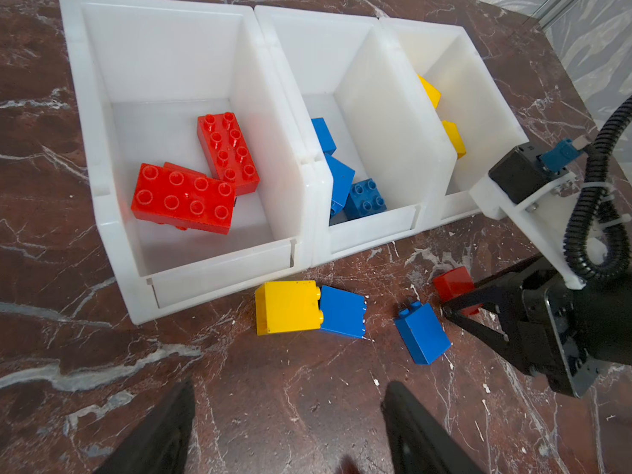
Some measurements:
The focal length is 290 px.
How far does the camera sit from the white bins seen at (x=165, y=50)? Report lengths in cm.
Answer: 19.9
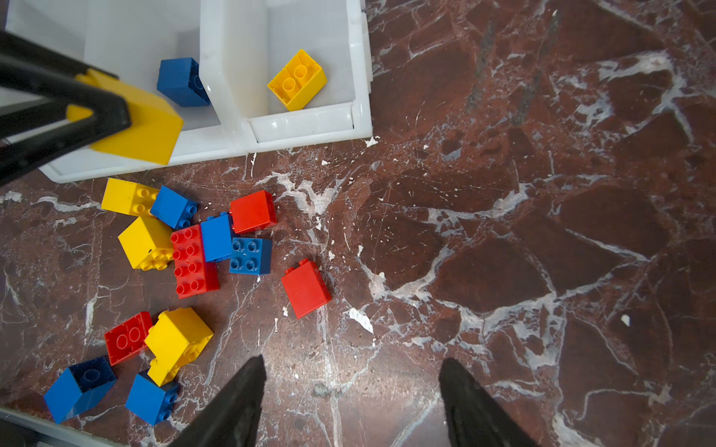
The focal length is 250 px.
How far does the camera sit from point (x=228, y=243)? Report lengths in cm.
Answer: 24.8
